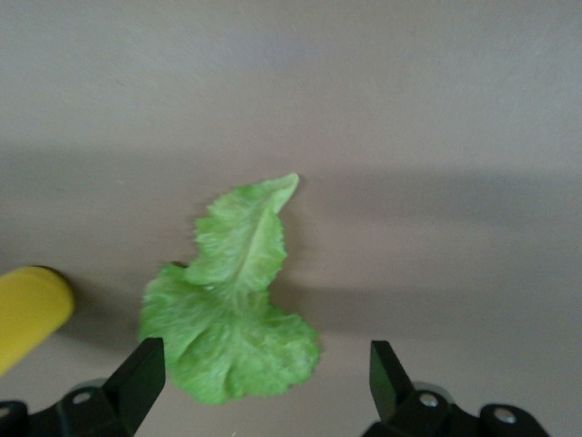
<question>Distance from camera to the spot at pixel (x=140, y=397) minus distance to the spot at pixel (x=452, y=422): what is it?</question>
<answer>2.7cm</answer>
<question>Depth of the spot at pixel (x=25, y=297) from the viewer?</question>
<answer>20.3cm</answer>
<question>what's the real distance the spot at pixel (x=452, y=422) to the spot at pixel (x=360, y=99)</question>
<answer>16.6cm</answer>
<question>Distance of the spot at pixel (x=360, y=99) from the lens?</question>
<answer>20.4cm</answer>
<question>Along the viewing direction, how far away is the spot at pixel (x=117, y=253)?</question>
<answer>23.3cm</answer>
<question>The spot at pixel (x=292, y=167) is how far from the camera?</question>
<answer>21.5cm</answer>
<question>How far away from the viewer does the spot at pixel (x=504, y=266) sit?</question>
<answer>23.0cm</answer>
